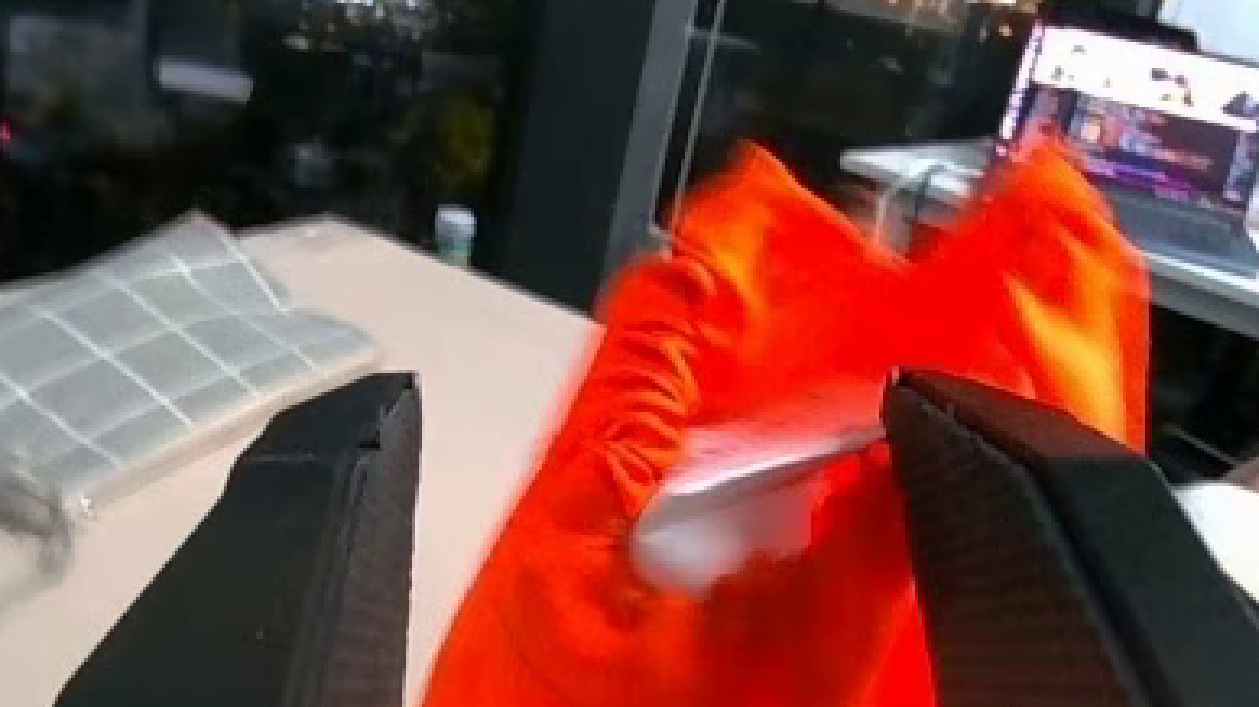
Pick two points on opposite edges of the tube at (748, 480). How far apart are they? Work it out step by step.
True span ≈ 1.3 cm
Edge pixels: (688, 437), (809, 524)
Span in the image = √((809 - 688)² + (524 - 437)²) = 149 px
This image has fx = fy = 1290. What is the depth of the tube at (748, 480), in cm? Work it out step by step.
Distance = focal length · true span / span in the image = 1290 · 1.3 / 149 = 11.3 cm
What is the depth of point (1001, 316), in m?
0.110
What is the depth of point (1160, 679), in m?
0.064
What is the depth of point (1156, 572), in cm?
6.9
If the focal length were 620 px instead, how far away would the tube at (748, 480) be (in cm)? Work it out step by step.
Distance = focal length · true span / span in the image = 620 · 1.3 / 149 = 5.4 cm
